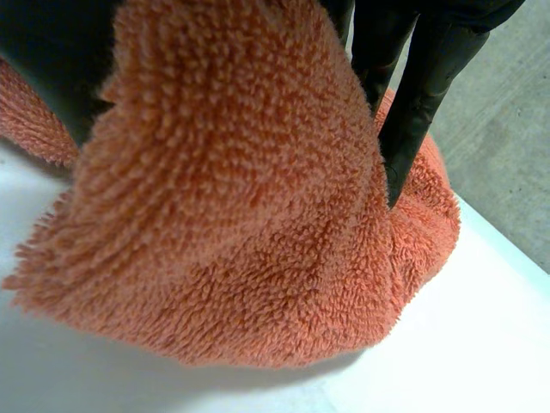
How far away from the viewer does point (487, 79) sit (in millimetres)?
537

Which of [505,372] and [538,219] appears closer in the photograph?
[505,372]

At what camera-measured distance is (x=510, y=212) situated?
1.718 feet

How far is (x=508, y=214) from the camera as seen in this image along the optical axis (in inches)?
20.65

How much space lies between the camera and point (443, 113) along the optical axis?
0.580 meters

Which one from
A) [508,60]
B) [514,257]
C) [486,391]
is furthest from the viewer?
[508,60]

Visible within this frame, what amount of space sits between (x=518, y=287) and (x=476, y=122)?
32.1cm

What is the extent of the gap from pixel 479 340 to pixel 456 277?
0.193 feet

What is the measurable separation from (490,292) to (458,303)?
0.073 m

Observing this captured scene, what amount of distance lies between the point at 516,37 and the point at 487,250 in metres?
0.361

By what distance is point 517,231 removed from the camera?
518 millimetres

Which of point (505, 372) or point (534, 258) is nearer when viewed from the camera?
point (505, 372)

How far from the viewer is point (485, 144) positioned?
0.542 m

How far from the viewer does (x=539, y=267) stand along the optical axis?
501 millimetres

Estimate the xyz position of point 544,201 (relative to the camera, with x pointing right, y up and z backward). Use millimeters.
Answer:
(403, 3, -496)

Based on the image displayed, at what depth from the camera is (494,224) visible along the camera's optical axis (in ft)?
1.759

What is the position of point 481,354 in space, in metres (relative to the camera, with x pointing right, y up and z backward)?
(0.116, -0.083, -0.186)
